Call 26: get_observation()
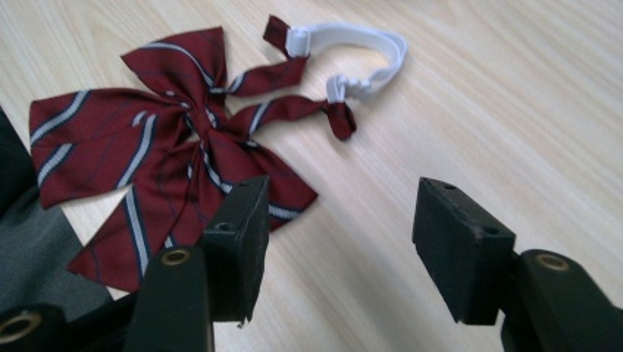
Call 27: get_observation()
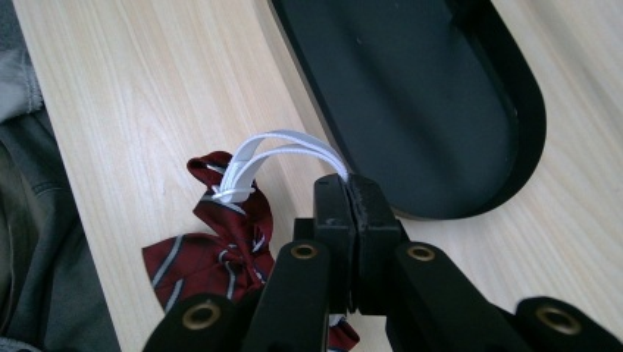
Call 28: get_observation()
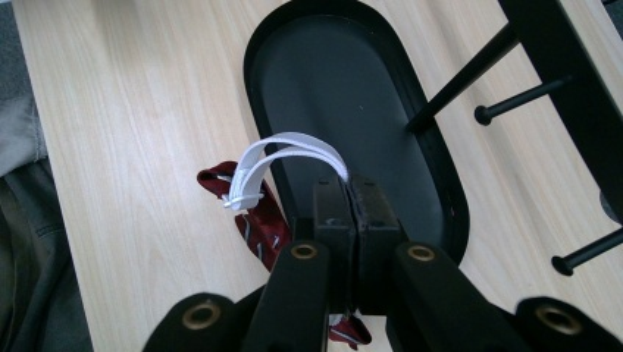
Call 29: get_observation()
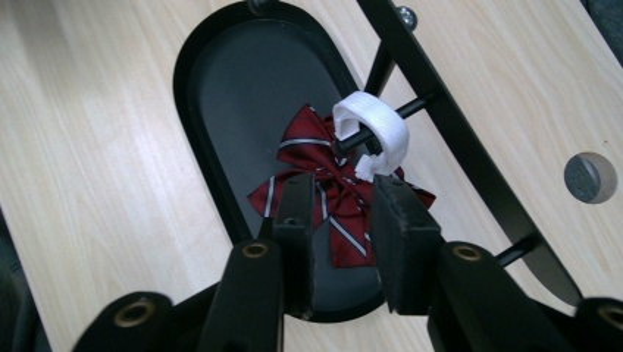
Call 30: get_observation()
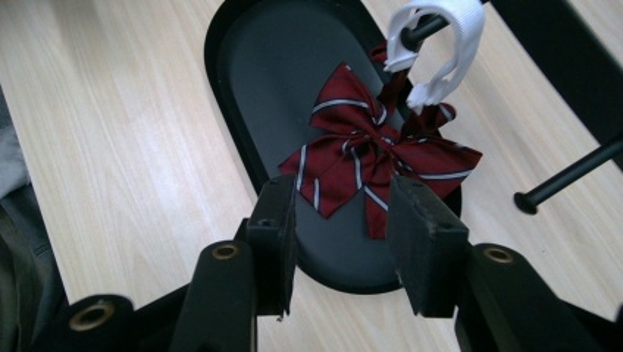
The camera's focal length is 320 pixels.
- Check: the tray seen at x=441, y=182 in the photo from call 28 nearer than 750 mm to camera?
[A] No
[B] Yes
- [B] Yes
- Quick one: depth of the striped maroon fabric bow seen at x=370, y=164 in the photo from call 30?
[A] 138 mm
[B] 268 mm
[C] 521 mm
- [B] 268 mm
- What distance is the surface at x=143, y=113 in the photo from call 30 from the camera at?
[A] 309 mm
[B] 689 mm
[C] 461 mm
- [A] 309 mm
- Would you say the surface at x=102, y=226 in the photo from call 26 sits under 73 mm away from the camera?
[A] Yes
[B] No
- [B] No
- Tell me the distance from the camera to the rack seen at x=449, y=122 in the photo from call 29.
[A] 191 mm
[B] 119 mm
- [B] 119 mm
